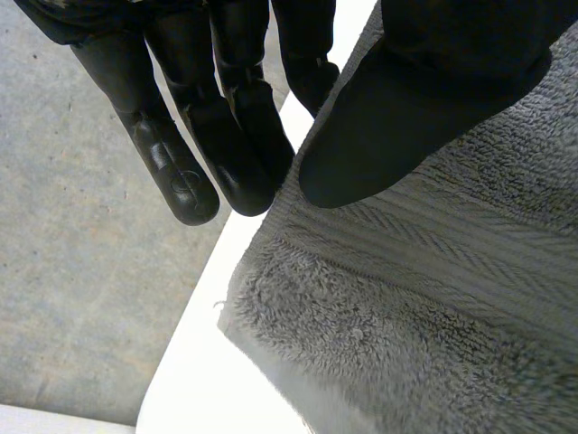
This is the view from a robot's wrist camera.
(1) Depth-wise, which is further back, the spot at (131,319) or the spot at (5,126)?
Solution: The spot at (131,319)
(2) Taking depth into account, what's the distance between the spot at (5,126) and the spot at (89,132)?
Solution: 9 cm
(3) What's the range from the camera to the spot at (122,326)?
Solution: 53 cm
